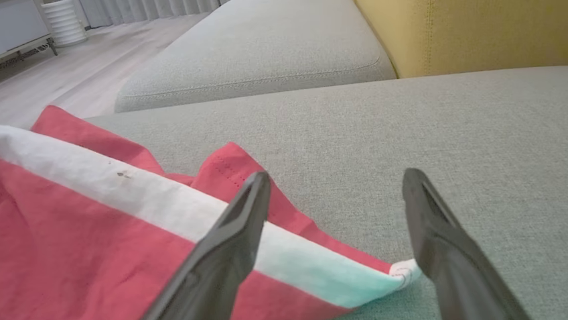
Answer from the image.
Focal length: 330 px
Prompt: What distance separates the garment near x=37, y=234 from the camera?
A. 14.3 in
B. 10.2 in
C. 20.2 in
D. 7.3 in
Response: D

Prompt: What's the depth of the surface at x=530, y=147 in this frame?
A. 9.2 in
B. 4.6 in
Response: A

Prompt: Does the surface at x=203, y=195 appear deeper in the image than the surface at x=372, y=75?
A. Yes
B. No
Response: B

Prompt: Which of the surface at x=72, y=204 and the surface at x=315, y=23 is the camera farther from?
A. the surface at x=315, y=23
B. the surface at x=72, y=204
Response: A

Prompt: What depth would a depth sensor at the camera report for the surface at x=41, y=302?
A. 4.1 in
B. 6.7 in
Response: B

